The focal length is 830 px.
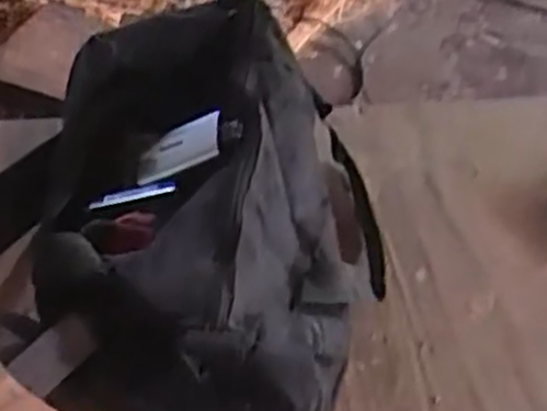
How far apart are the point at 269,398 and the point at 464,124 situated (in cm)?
35.4

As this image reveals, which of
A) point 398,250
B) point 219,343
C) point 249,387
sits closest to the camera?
point 219,343

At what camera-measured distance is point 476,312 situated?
0.662 metres

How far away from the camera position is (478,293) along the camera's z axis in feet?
2.203

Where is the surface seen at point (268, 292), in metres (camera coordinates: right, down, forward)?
(-0.004, 0.059, 0.564)

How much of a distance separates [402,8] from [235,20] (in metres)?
1.664

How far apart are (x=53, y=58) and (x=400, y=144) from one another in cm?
113.8

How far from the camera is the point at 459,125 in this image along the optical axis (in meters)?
0.786

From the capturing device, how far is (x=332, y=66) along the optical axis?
2.103 meters

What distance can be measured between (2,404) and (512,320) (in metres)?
0.434

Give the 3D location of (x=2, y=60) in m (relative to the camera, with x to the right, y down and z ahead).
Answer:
(-0.564, -0.302, 1.715)

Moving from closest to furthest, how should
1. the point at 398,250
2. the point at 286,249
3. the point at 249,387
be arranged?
1. the point at 249,387
2. the point at 286,249
3. the point at 398,250

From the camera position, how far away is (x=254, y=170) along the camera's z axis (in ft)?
1.953

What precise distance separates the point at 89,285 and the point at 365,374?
8.47 inches

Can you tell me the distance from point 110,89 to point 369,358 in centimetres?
30.2

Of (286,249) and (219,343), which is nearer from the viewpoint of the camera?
(219,343)

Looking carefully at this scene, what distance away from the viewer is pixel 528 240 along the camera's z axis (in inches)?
28.38

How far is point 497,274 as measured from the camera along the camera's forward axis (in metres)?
0.686

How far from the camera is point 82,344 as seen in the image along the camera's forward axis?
2.004 ft

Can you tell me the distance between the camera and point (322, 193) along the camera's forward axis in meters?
0.691

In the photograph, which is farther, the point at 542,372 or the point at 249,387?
the point at 542,372

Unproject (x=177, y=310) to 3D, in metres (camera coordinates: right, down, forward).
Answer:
(-0.060, 0.066, 0.516)
